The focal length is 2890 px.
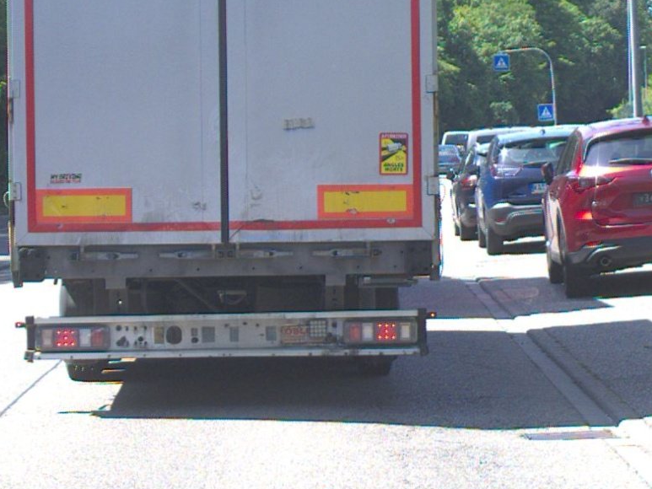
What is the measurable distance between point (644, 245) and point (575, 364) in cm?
614

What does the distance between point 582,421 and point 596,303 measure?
1032 cm

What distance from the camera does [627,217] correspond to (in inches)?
1064

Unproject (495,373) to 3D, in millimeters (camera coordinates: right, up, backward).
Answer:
(1172, -887, -19999)

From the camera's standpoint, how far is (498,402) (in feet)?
59.3

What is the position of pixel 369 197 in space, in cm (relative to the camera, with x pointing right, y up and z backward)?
(25, 27, -1659)

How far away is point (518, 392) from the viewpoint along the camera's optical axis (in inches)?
732

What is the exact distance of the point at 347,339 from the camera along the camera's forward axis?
16954 millimetres

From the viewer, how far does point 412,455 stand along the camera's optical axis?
14995mm

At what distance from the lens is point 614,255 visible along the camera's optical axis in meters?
27.2

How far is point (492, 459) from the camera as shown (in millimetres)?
14785

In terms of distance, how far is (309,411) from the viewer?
17.3 m

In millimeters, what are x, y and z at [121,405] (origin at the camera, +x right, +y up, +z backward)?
(-1244, -974, -17611)

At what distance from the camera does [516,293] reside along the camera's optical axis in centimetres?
2983
